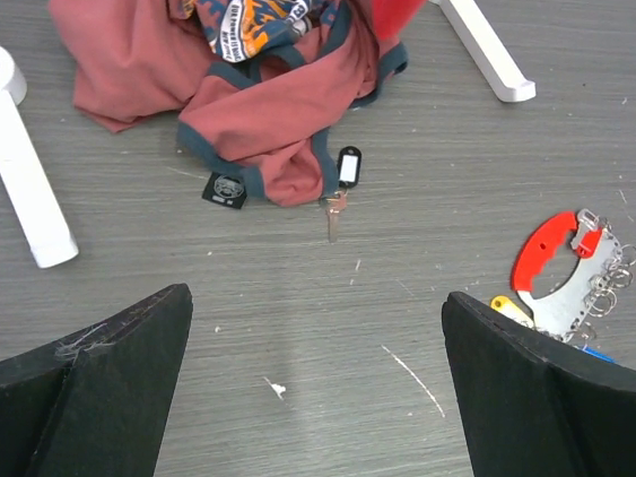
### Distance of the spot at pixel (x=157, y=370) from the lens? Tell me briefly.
It's about 120 mm away.

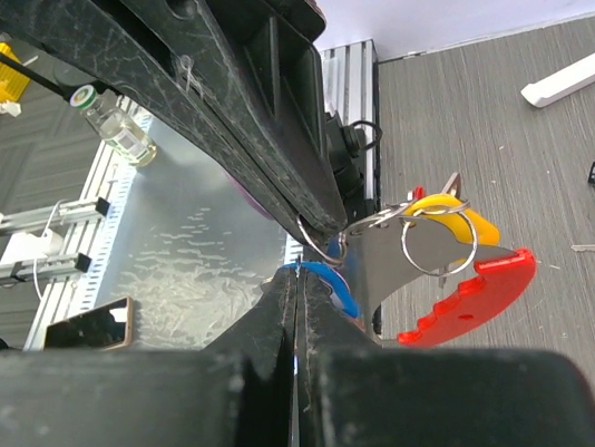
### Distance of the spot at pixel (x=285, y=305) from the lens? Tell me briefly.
It's about 105 mm away.

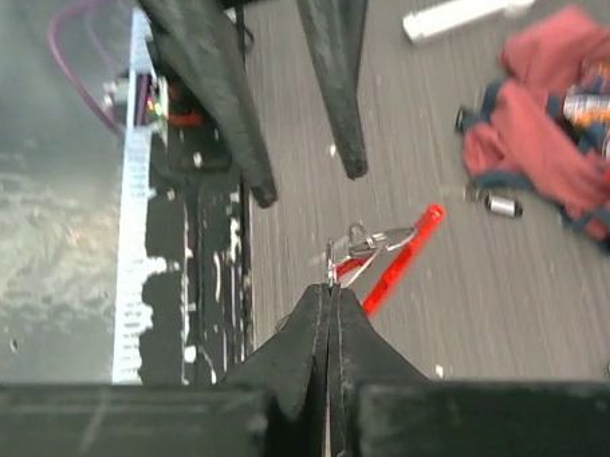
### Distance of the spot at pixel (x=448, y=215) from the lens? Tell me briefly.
It's about 606 mm away.

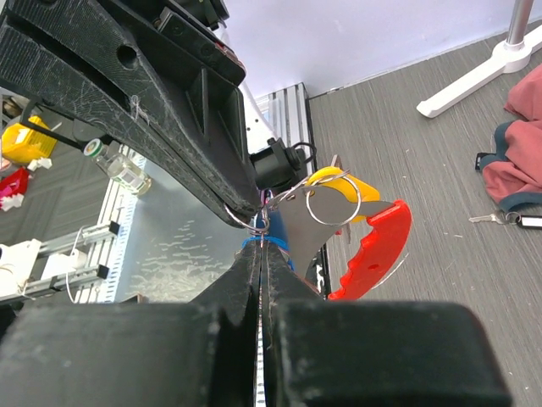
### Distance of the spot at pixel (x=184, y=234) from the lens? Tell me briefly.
It's about 720 mm away.

